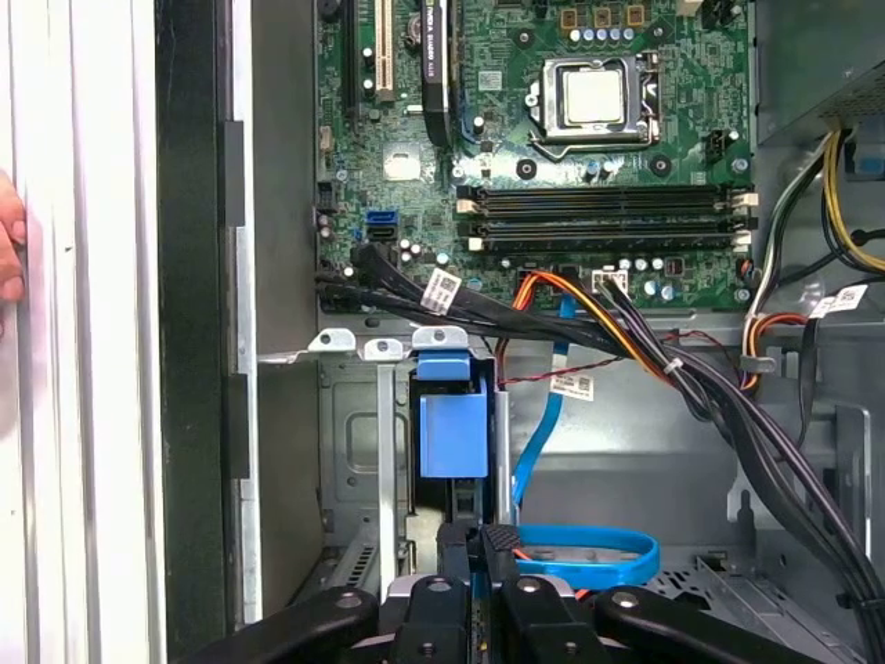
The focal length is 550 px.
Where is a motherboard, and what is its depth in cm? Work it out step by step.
Location: (502, 139)
Edge pixels: (317, 154), (751, 154)
Size in pixels = 751 - 317 = 434 px
Physical size: about 24.7 cm
Distance = focal length * physical size / size in pixels = 550 * 24.7 / 434 = 31.3 cm
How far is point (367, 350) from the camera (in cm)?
17.3
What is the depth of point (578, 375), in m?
0.272
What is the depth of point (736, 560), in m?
0.318
